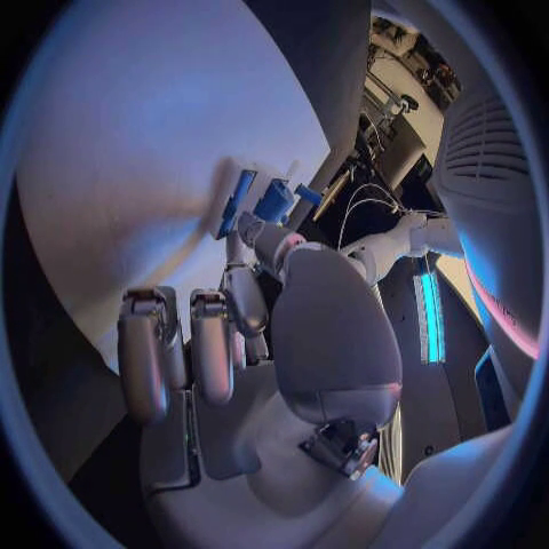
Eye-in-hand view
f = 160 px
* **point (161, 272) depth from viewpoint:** 4 inches
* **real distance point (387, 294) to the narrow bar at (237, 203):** 121 inches
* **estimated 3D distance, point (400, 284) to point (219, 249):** 116 inches
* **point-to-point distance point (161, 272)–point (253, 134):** 4 inches
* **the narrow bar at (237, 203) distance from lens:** 4 inches
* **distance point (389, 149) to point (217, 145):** 64 inches
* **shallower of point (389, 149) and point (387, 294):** point (389, 149)
